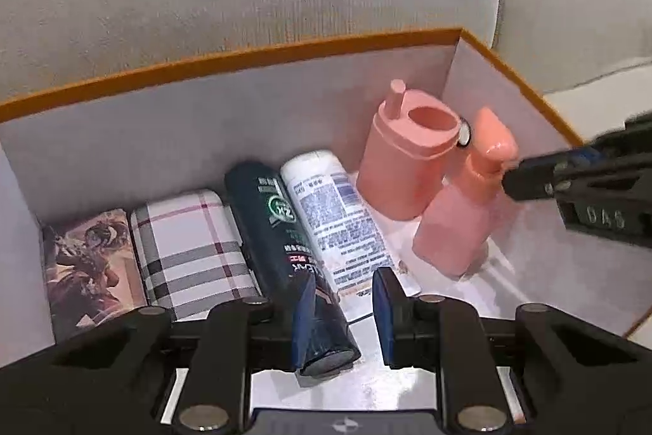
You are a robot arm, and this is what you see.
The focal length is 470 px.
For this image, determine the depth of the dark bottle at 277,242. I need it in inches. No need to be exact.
10 in
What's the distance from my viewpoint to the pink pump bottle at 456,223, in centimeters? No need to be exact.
27 cm
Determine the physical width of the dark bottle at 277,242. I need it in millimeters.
35 mm
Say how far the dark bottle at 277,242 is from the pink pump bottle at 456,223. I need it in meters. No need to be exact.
0.11 m
